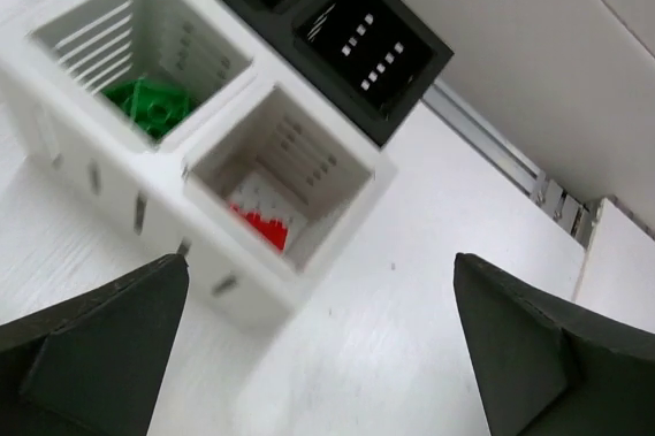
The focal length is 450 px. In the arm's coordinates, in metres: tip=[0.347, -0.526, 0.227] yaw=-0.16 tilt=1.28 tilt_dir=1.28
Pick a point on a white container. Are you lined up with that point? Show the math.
White container: at (91, 162)
Where the gripper would land if it went straight down: (213, 329)
Error right in the image ≈ -0.085 m
Error up in the image ≈ 0.068 m
Image right, in the arm's axes = (cos(yaw), sin(yaw)) = (cos(-0.16), sin(-0.16)) = (0.987, -0.159)
Image up, in the arm's axes = (-sin(yaw), cos(yaw)) = (0.159, 0.987)
Move = error right · image right + error up · image up = -0.085 · (0.987, -0.159) + 0.068 · (0.159, 0.987) = (-0.073, 0.081) m
Target = tip + move = (0.347, -0.526) + (-0.073, 0.081) = (0.274, -0.445) m
Length of the move = √((-0.073)² + 0.081²) = 0.109 m
Lined up (within 0.02 m)? 0.109 ≥ 0.02, so no
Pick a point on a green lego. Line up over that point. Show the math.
Green lego: at (149, 105)
Where the gripper would land if it went straight down: (213, 329)
Error right in the image ≈ -0.064 m
Error up in the image ≈ 0.126 m
Image right, in the arm's axes = (cos(yaw), sin(yaw)) = (cos(-0.16), sin(-0.16)) = (0.987, -0.159)
Image up, in the arm's axes = (-sin(yaw), cos(yaw)) = (0.159, 0.987)
Move = error right · image right + error up · image up = -0.064 · (0.987, -0.159) + 0.126 · (0.159, 0.987) = (-0.043, 0.135) m
Target = tip + move = (0.347, -0.526) + (-0.043, 0.135) = (0.304, -0.391) m
Length of the move = √((-0.043)² + 0.135²) = 0.142 m
Lined up to begin with (within 0.02 m)? 0.142 ≥ 0.02, so no
